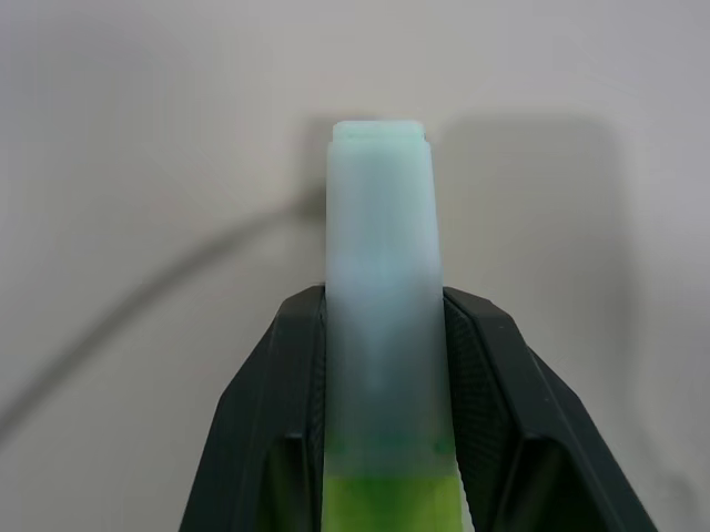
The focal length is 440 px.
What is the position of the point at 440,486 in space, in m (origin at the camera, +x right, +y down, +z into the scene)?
(0.015, 0.038, 0.076)

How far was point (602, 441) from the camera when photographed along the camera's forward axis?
0.192 feet

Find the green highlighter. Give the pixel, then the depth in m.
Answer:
[382, 333], 0.083 m

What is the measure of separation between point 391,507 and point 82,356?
0.075 meters

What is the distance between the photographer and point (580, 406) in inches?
2.40

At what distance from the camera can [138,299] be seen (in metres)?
0.103

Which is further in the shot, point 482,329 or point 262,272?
point 262,272

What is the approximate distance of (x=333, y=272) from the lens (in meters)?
0.087

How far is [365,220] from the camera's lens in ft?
0.298

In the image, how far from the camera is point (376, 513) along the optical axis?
76mm

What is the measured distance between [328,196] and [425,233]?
2.2 centimetres

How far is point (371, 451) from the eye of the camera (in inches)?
3.07

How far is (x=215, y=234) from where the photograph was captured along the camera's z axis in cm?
10.8

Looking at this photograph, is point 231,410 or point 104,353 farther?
point 104,353

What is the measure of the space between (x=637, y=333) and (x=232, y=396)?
93 millimetres

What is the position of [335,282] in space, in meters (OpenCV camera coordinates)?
(-0.004, 0.003, 0.086)
